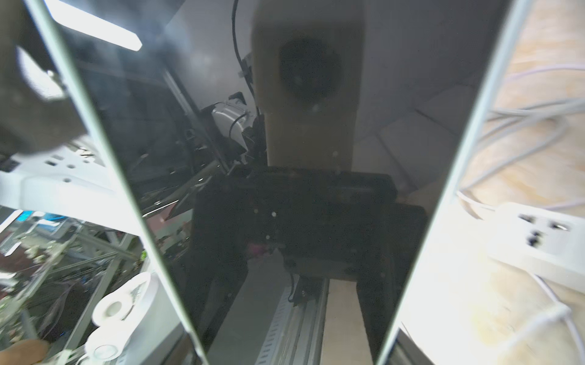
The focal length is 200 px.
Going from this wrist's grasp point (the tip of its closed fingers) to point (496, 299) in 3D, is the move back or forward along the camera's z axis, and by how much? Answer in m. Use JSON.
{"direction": "forward", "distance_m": 0.105}

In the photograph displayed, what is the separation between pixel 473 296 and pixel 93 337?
0.77 meters

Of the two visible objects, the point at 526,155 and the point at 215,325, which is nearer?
the point at 215,325

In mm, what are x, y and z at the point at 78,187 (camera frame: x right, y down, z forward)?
(-233, -2, 226)

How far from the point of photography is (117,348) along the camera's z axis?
498mm

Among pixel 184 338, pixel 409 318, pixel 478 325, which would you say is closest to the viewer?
pixel 184 338

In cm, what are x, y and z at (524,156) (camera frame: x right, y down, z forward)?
(28.6, -3.8, 24.9)

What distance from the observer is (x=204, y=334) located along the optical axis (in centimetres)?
7.6

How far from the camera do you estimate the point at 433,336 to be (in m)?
0.21

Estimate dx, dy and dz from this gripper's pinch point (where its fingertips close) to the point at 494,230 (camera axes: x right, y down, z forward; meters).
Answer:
(0.204, -0.013, 0.108)

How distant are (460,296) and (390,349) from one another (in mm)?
211

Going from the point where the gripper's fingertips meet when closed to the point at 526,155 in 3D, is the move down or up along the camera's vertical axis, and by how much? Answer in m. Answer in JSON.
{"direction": "up", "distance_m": 0.090}

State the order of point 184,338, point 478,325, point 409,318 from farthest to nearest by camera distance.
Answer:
point 409,318, point 478,325, point 184,338

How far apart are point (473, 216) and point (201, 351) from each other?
0.31m

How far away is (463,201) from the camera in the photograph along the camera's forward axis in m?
0.26

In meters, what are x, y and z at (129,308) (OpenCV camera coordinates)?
(-0.464, 0.322, 0.592)

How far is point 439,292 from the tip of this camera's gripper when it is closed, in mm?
219

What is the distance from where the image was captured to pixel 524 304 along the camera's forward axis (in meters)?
0.19

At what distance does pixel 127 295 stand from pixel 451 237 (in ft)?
2.70

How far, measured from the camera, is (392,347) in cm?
7.1

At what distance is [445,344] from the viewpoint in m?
0.20

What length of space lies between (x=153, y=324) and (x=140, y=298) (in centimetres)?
9.1

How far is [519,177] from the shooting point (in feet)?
0.79

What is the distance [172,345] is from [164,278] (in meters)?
0.02

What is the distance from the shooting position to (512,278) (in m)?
0.20

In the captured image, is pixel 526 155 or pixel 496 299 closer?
pixel 496 299

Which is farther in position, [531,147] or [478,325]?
[531,147]
